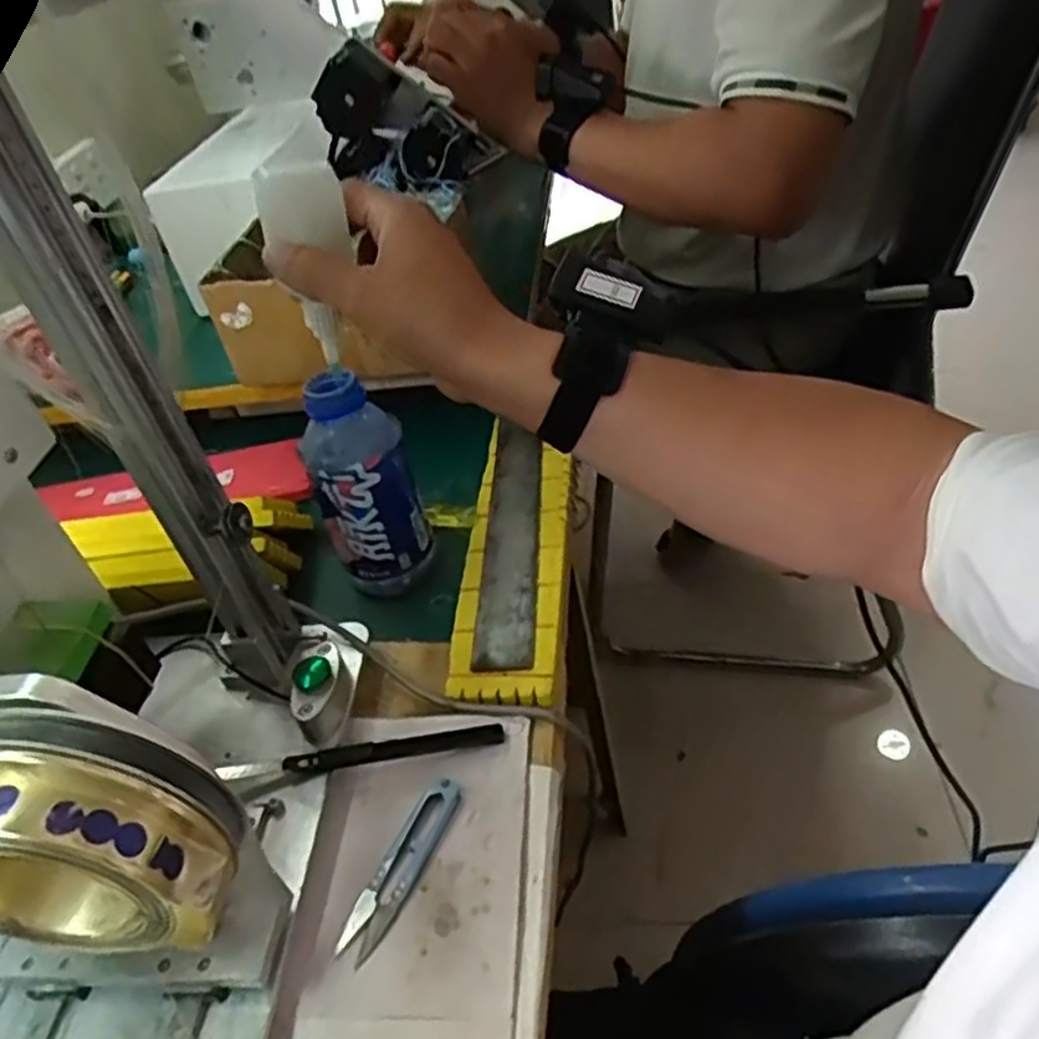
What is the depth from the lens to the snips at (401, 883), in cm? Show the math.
Edges: (450, 780), (338, 957)
True span across the view ≈ 11.2 cm
Apparent span = √((450 − 338)² + (957 − 780)²) = 209 px
Focal length ≈ 800 px
Depth = focal length × true span ÷ apparent span = 800 × 11.2 ÷ 209 = 42.9 cm
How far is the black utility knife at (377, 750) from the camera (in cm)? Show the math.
Edges: (222, 779), (505, 731)
True span across the view ≈ 16.9 cm
Apparent span = √((505 − 222)² + (779 − 731)²) = 287 px
Depth = focal length × true span ÷ apparent span = 800 × 16.9 ÷ 287 = 47.1 cm
